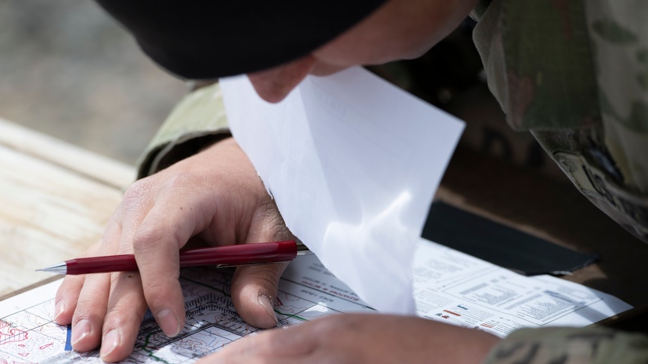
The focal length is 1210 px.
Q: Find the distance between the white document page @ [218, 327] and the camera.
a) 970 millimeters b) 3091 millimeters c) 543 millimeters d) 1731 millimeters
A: c
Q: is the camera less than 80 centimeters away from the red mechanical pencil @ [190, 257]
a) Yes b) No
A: a
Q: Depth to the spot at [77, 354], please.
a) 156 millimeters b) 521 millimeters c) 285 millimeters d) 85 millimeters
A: b
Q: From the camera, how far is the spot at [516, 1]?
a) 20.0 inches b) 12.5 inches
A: a
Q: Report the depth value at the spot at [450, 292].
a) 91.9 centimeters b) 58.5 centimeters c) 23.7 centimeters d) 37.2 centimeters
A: b
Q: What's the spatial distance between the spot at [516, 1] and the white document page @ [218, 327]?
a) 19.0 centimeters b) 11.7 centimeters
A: a
